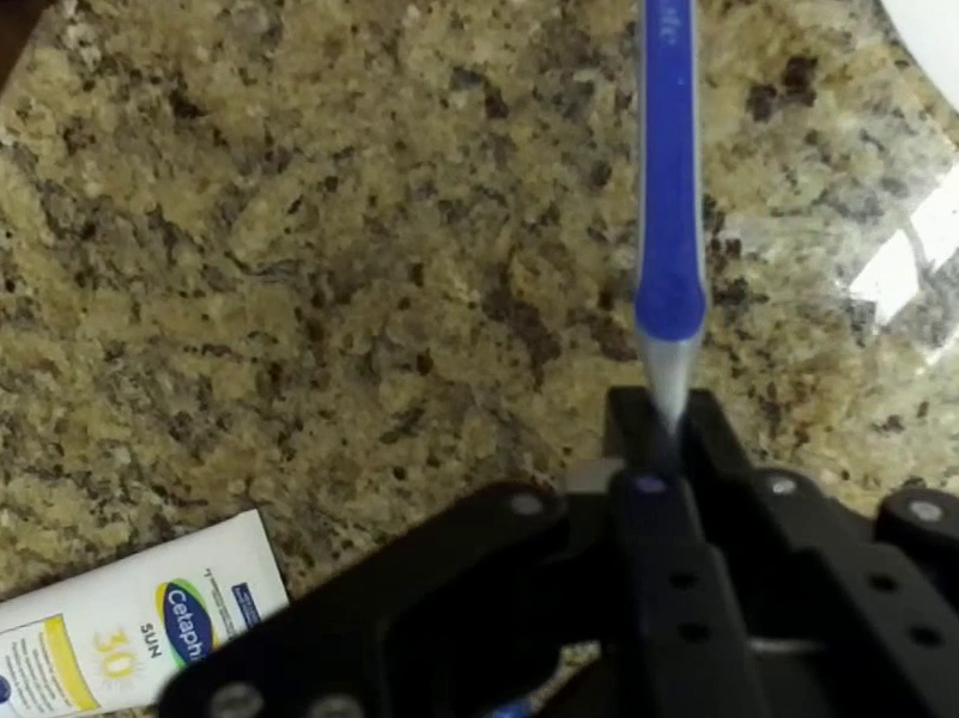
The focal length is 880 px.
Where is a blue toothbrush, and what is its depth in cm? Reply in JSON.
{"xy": [671, 280], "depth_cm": 14.8}
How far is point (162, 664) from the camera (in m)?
0.303
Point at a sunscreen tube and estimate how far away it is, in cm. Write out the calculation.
Position in the image: (64, 653)
Opposite edges: (52, 585), (98, 713)
Size in the image = √((98 − 52)² + (713 − 585)²) = 136 px
Physical size ≈ 4.7 cm
Distance = focal length × physical size / size in the image = 880 × 4.7 / 136 = 30.4 cm
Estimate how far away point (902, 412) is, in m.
0.246
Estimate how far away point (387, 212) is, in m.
0.271
